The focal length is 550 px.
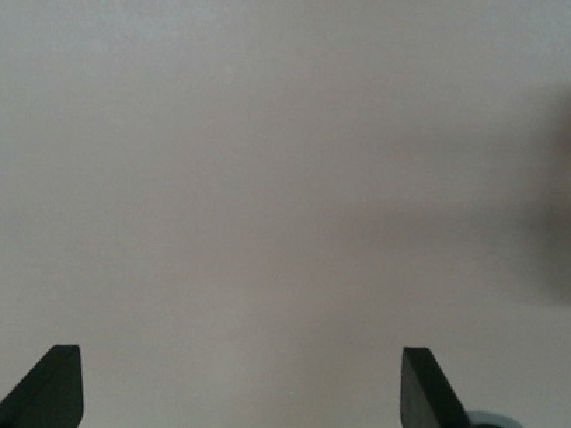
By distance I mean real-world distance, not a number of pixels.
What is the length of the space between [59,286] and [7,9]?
32.9 cm

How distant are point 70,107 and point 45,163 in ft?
0.243

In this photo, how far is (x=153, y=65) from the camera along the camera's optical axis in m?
0.591

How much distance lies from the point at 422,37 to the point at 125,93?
33.4 cm

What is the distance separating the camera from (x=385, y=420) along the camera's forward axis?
69.7 cm

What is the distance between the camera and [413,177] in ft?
2.015

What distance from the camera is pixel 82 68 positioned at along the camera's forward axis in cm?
59.4

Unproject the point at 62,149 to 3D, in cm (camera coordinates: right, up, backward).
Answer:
(-25.9, 7.5, -62.0)

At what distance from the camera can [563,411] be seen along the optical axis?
684 mm

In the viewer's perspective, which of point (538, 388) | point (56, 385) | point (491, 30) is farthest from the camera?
point (538, 388)

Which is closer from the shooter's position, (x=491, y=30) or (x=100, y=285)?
(x=491, y=30)

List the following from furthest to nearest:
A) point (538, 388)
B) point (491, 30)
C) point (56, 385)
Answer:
point (538, 388)
point (491, 30)
point (56, 385)

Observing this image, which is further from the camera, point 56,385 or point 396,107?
point 396,107

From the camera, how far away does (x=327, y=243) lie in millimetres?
638

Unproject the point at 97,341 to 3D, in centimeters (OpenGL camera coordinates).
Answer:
(-23.4, -15.7, -68.3)

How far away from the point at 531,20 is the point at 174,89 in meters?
0.392

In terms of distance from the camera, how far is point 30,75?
59.8cm

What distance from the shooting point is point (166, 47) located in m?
0.585

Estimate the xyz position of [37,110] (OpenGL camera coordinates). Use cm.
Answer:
(-28.5, 11.9, -60.9)

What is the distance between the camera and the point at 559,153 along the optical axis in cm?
60.1

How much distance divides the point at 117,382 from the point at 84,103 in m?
0.350

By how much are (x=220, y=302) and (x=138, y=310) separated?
10.3cm

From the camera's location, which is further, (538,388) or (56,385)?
(538,388)
